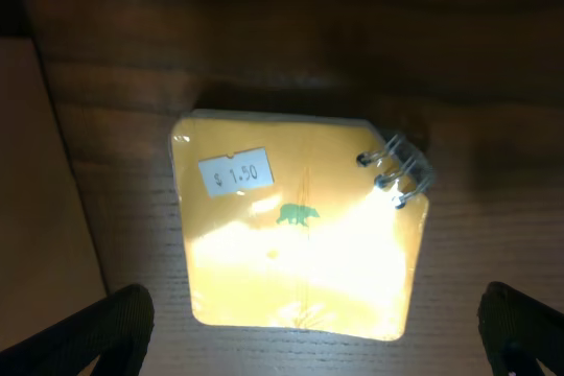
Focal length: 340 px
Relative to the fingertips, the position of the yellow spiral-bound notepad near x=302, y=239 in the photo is higher.
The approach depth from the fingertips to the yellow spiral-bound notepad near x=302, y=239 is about 2.0 centimeters.
